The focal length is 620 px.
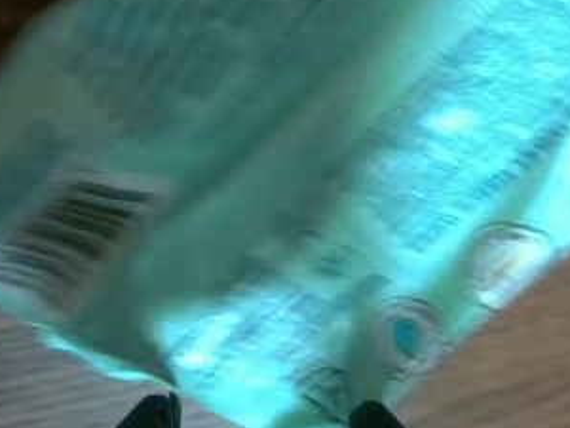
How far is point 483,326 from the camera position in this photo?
0.412ft

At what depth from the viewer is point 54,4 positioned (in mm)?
83

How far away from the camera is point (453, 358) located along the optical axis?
12.8 cm

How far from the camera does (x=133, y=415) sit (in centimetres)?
8.4

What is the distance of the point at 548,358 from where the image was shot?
134 millimetres

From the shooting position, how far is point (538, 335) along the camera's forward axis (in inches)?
5.12

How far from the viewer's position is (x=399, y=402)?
131mm

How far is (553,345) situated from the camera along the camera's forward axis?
0.434ft
